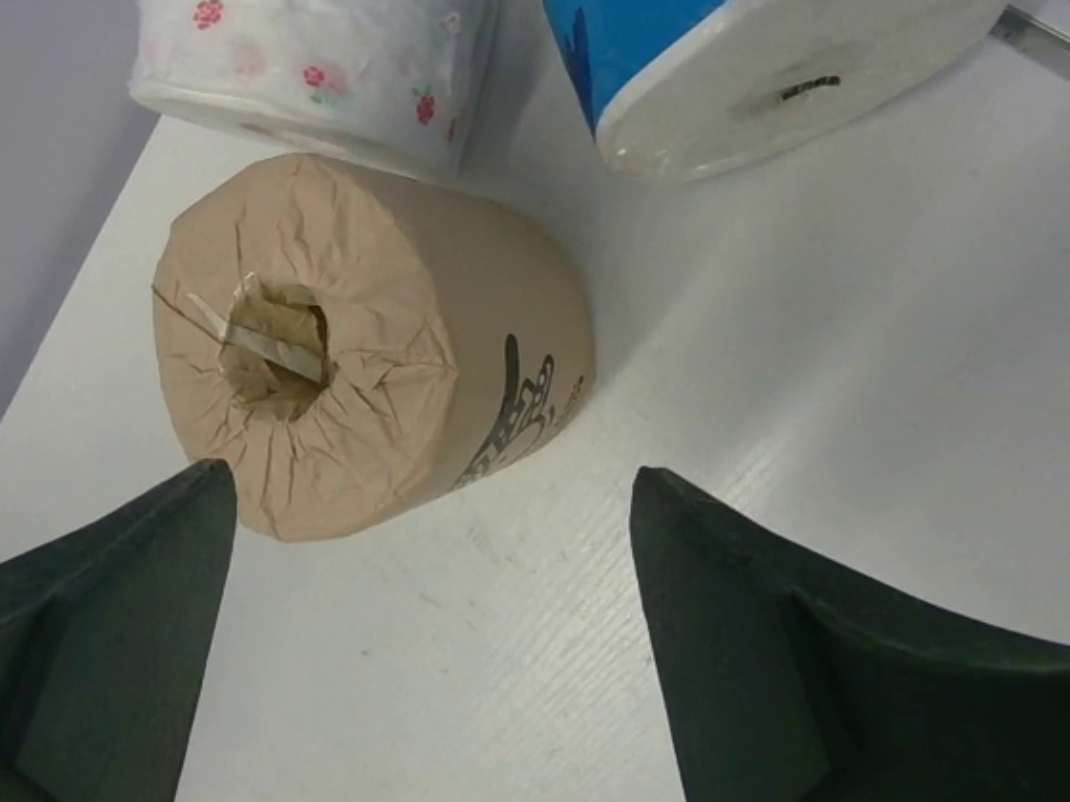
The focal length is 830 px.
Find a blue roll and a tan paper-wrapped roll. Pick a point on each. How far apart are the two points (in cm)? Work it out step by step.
Blue roll: at (748, 27), depth: about 17.6 cm
Tan paper-wrapped roll: at (377, 337), depth: about 20.6 cm
Offset across the image: about 10.4 cm
Depth offset = 20.6 - 17.6 = 3.0 cm
Distance = sqrt(offset across the image^2 + depth offset^2) = sqrt(10.4^2 + 3.0^2) = 10.8 cm
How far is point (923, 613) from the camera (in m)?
0.082
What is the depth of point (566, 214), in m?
0.304
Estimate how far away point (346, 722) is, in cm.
35.2
